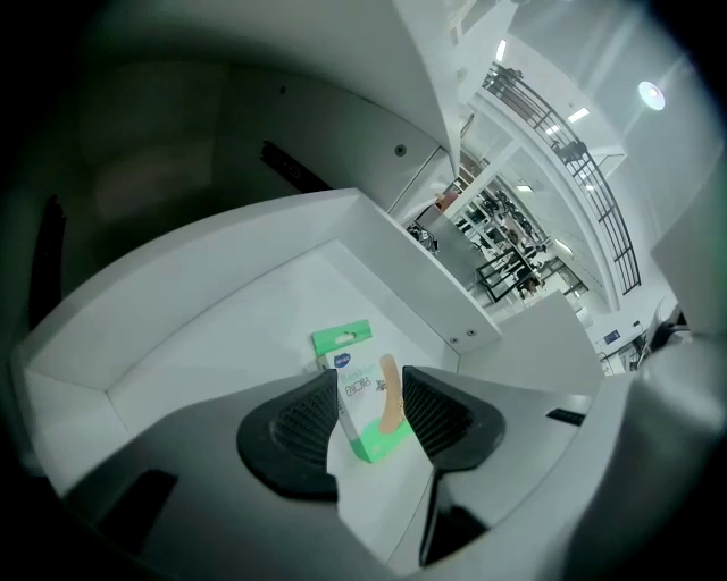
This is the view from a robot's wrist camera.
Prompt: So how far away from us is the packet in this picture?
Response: 142 millimeters.

